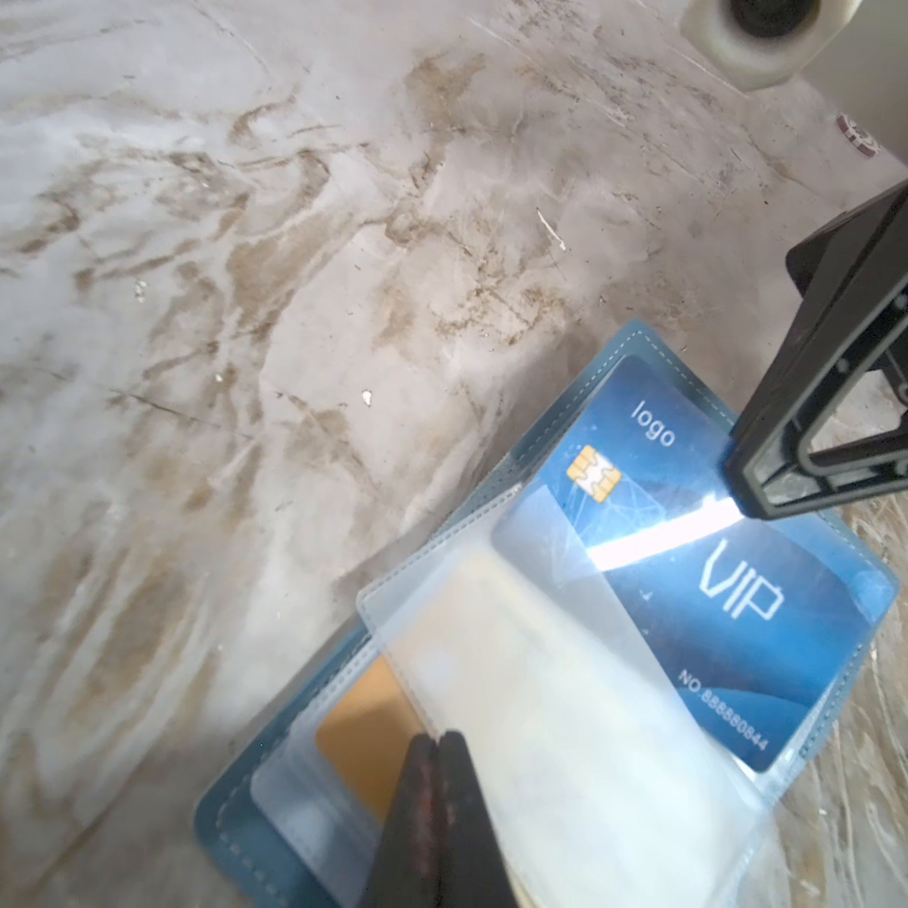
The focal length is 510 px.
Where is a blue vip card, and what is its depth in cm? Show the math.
Position in the image: (755, 603)
Opposite edges: (559, 443), (835, 680)
Span in the image = √((835 - 559)² + (680 - 443)²) = 364 px
True span ≈ 8.6 cm
Distance from the camera = focal length × true span / span in the image = 510 × 8.6 / 364 = 12.0 cm
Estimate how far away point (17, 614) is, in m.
0.088
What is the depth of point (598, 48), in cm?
26.6
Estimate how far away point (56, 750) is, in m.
0.084
